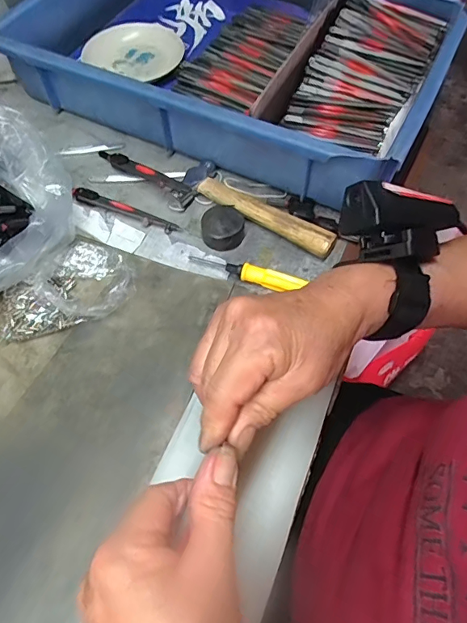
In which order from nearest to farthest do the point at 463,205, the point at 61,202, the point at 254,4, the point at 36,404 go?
1. the point at 36,404
2. the point at 61,202
3. the point at 254,4
4. the point at 463,205

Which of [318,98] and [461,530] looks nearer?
[461,530]

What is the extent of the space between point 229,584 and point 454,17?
563 mm

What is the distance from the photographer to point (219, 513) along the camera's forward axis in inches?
8.49

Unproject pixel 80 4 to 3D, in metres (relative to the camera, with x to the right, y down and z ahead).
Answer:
(-0.194, -0.389, 0.546)

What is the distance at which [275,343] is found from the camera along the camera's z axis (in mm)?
224

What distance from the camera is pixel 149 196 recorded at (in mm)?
440

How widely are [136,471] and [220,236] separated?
0.199 m

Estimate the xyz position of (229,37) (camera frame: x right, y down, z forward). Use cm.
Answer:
(-0.4, -32.1, 51.5)

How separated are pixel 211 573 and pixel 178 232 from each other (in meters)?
0.291

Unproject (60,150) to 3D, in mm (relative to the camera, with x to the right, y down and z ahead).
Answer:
(-184, -170, 466)

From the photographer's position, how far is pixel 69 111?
494 millimetres

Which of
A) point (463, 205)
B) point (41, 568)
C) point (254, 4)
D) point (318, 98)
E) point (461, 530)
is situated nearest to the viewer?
point (461, 530)

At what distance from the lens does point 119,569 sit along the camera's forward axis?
19.0cm

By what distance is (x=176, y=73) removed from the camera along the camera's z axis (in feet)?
1.638

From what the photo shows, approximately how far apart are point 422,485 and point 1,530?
262mm

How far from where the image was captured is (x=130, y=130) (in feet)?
1.575

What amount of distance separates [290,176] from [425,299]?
188mm

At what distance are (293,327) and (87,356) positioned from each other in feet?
0.645

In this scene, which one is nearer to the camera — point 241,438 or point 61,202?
point 241,438

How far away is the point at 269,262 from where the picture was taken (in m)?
0.407

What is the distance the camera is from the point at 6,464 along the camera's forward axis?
320mm

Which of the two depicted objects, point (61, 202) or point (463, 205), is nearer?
point (61, 202)
